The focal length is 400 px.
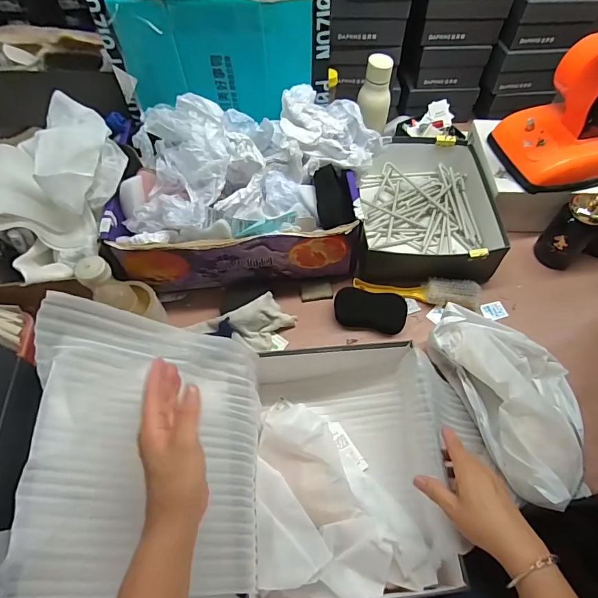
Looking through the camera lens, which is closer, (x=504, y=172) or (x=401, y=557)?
(x=401, y=557)

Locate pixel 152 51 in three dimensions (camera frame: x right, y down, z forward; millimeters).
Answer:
(-235, -404, 691)

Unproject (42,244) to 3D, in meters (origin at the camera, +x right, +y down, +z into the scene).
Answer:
(-0.394, -0.083, 0.669)

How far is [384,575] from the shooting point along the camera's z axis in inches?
17.78

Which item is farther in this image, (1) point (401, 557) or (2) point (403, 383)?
(2) point (403, 383)

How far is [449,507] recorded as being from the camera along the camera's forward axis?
0.412 meters

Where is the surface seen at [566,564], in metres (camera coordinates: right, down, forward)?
(0.705, 0.699, 0.973)

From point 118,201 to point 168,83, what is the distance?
23.6 centimetres

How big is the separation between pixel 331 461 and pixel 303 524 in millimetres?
78

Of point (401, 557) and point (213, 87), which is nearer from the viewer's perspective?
point (401, 557)

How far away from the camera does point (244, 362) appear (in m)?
0.541

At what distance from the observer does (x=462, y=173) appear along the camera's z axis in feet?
2.765

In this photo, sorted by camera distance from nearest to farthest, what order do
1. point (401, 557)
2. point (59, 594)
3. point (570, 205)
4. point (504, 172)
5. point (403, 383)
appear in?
point (59, 594) → point (401, 557) → point (403, 383) → point (570, 205) → point (504, 172)

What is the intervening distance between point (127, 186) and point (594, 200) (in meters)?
0.779

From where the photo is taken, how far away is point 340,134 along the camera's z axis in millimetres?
703

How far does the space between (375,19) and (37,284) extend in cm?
79.5

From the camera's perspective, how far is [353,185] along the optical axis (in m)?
0.678

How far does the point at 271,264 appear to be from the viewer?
0.700 m

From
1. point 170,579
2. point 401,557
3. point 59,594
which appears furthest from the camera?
point 401,557

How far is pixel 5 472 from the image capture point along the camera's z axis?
40.4 cm

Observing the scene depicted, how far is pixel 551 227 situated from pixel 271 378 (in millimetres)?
593

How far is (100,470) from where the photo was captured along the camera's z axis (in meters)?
0.426

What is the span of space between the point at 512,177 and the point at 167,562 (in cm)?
78.7
